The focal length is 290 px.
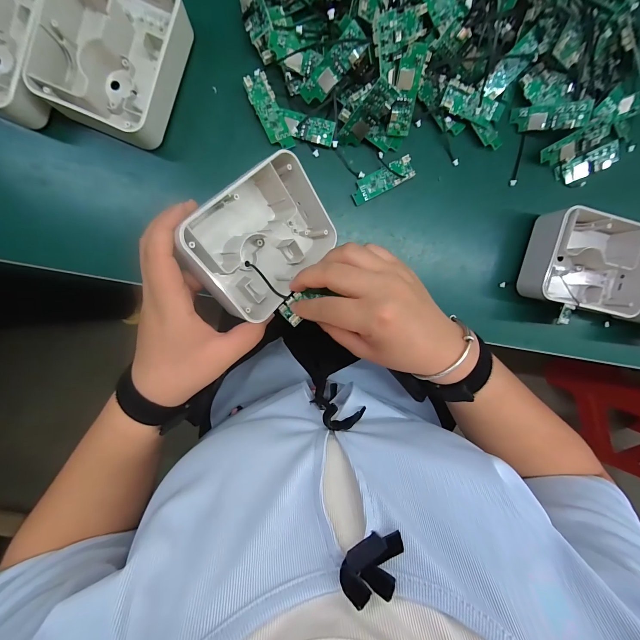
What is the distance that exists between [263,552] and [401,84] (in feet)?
1.276

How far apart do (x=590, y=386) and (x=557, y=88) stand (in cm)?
108.6

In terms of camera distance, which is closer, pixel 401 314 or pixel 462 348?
pixel 401 314

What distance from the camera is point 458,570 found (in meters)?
0.167

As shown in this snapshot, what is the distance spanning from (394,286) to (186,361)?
0.169m

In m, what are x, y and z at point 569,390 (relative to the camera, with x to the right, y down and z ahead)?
(0.911, 0.257, 1.078)

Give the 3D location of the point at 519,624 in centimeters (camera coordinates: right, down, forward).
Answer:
(10.0, 15.3, 14.8)

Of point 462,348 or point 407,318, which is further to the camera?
point 462,348

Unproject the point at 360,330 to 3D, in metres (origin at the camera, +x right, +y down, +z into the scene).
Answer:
(0.031, 0.008, 0.223)

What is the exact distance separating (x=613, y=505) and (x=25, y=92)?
0.599 m

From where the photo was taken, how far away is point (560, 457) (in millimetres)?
266

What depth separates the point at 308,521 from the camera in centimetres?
18.7

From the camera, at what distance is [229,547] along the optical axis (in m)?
0.171

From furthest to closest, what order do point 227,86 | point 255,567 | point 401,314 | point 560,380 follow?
point 560,380 → point 227,86 → point 401,314 → point 255,567

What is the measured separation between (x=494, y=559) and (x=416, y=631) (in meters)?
0.061

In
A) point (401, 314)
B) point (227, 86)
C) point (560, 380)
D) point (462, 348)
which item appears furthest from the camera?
point (560, 380)

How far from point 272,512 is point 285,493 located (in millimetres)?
14

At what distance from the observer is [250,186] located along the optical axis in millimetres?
271

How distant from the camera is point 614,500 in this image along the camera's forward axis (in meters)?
0.250

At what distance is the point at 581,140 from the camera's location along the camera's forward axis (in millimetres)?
312

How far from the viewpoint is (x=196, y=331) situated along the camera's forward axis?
0.761ft

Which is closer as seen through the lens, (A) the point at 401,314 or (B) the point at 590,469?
(A) the point at 401,314

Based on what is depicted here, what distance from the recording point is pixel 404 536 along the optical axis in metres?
0.179
